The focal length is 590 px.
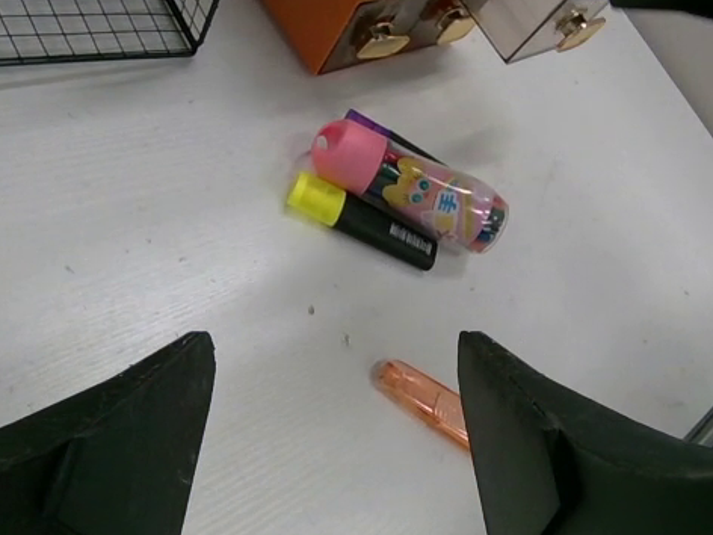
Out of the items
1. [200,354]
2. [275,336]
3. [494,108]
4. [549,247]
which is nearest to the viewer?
[200,354]

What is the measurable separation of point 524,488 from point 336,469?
0.238 metres

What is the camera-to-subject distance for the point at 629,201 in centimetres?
54.1

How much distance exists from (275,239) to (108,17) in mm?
174

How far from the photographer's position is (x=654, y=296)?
49.9 cm

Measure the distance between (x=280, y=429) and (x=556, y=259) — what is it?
0.267 metres

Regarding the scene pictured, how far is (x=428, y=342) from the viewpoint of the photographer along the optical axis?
374mm

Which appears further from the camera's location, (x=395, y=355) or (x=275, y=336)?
(x=395, y=355)

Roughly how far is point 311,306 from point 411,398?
0.259ft

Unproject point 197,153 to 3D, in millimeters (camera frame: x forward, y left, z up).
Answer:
(356, 96, 68)

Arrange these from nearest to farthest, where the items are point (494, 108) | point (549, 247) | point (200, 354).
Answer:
point (200, 354), point (549, 247), point (494, 108)

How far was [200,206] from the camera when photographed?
13.47 inches

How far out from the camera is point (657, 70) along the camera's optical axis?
68.0 centimetres

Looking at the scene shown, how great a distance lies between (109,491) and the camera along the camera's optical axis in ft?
0.287

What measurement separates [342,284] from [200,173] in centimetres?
10.8

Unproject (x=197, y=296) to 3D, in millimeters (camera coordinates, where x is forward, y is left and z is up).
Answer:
(318, 86, -16)

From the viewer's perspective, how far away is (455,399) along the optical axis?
1.151 ft

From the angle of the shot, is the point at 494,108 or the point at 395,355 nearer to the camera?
the point at 395,355

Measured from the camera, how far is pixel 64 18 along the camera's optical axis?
35.1cm

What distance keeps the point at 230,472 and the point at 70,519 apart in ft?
0.738

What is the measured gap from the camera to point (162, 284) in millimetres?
312

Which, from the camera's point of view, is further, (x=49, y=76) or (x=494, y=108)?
(x=494, y=108)

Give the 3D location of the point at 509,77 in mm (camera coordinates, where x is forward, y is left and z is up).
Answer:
(535, -138, 171)
